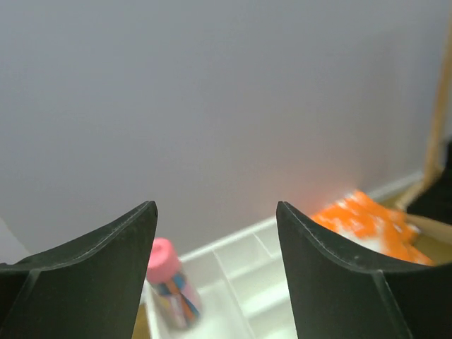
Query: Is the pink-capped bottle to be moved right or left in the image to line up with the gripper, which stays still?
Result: right
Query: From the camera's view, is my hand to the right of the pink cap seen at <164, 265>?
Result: Yes
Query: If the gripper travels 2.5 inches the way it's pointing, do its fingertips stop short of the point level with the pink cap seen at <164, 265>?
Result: No
